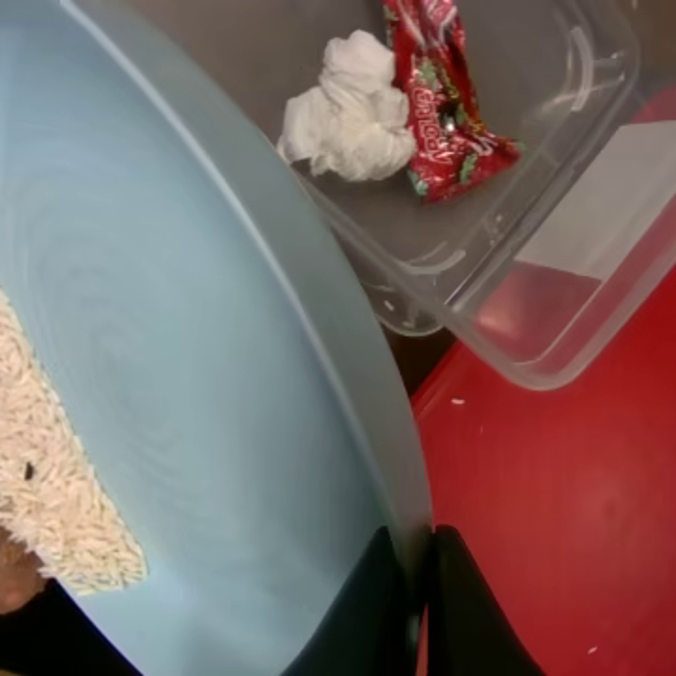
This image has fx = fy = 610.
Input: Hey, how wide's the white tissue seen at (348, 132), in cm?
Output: 4.5 centimetres
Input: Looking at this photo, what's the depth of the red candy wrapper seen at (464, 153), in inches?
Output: 10.3 inches
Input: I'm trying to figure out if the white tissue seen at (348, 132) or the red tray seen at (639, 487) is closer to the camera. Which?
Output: the white tissue
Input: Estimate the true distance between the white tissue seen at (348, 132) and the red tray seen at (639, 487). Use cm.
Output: 26.2 centimetres
